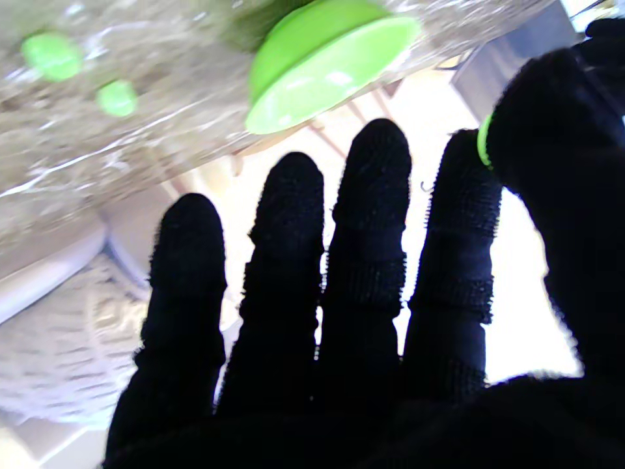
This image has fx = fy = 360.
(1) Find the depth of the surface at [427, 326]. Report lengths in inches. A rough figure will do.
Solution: 4 inches.
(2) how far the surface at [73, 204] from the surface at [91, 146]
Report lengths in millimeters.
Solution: 135 millimeters.
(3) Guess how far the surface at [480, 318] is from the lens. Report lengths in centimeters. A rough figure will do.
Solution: 10 centimeters.
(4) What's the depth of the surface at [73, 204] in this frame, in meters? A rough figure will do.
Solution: 0.38 meters.
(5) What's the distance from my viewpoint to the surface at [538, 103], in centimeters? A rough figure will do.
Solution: 7 centimeters.
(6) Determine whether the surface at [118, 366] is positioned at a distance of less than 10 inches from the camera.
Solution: No.
